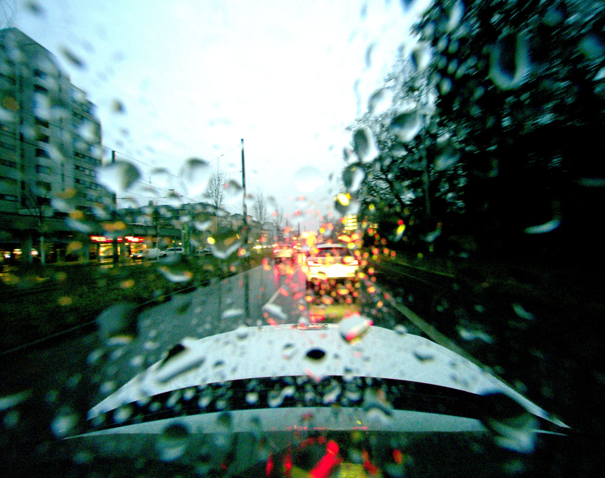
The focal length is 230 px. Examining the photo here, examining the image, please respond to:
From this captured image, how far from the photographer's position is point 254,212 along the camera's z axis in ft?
75.6

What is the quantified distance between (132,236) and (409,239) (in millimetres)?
58587

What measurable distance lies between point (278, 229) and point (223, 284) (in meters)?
25.1

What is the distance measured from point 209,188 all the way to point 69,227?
35233 millimetres

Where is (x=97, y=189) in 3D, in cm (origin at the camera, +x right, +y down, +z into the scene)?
(-4752, -1080, 5138)

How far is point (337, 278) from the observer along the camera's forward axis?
7132 mm

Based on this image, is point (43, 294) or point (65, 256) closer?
point (43, 294)

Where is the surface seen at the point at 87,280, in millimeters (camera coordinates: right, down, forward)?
(-10550, 2017, 10901)

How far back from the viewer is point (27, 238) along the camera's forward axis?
2969 centimetres

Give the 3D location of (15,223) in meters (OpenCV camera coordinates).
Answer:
(-35.14, -1.70, 27.29)

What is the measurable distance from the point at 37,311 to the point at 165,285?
2953 mm

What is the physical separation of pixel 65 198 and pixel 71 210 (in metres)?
2.43

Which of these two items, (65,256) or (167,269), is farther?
(65,256)

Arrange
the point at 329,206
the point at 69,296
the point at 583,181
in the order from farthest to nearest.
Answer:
1. the point at 329,206
2. the point at 69,296
3. the point at 583,181

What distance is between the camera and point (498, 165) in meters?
6.12

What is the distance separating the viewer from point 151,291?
7.10m

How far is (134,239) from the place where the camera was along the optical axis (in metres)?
46.6

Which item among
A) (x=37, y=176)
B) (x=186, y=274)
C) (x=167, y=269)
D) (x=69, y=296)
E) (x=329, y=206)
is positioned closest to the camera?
(x=69, y=296)

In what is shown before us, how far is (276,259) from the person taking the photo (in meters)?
19.2

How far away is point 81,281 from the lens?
34.0 ft

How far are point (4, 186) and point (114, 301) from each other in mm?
53219

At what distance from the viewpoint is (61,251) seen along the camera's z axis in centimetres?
3982

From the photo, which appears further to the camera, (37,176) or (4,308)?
(37,176)
